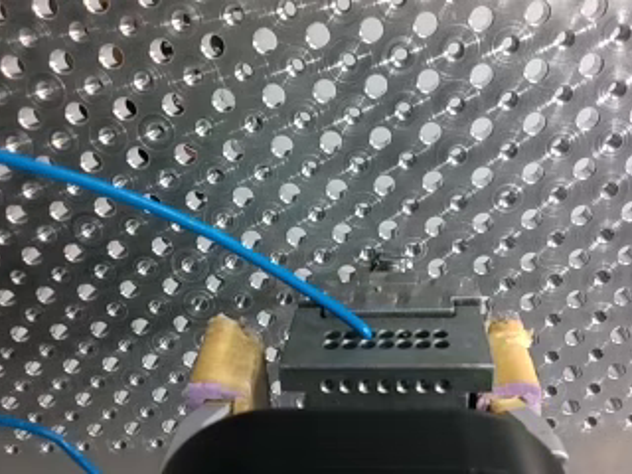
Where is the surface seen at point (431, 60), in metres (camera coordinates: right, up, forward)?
(0.043, 0.066, 0.221)

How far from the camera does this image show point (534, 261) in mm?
248

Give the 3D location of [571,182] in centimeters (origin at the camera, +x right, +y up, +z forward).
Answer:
(10.2, 2.2, 23.2)

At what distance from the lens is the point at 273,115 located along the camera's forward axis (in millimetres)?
236

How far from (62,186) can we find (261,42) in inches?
4.14

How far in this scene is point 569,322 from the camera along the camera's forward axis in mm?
257

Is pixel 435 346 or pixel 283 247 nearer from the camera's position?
pixel 435 346

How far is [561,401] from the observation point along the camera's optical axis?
0.898 feet

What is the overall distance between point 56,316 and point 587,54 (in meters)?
0.253

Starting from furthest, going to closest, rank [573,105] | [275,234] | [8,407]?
[8,407], [275,234], [573,105]

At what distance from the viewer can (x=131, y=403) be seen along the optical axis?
11.85 inches

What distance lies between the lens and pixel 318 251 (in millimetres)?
257

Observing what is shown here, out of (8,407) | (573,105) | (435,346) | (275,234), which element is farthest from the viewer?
(8,407)

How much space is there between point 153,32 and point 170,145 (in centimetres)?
4.2

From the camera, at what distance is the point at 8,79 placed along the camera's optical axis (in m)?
0.242

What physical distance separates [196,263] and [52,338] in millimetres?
84

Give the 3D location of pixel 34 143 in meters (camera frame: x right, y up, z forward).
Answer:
(-0.113, 0.038, 0.251)

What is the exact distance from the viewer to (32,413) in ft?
1.020

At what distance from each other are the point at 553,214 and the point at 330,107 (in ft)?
0.330

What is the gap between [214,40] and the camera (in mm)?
228

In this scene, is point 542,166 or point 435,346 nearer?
point 435,346

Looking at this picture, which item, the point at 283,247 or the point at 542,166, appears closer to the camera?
the point at 542,166

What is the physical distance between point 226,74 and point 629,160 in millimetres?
160
